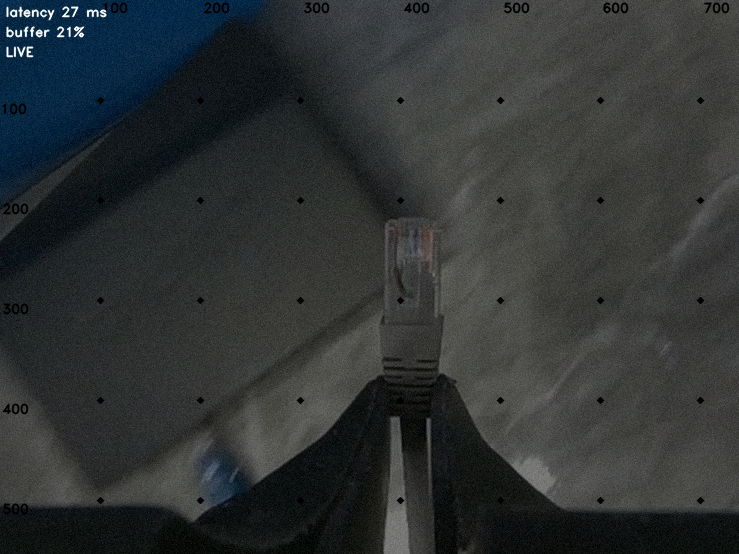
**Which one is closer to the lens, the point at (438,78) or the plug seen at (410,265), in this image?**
The plug seen at (410,265).

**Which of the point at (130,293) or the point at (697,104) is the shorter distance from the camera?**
The point at (697,104).

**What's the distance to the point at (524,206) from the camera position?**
216 mm.

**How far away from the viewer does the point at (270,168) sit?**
218 mm.

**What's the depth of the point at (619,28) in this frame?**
201 mm.

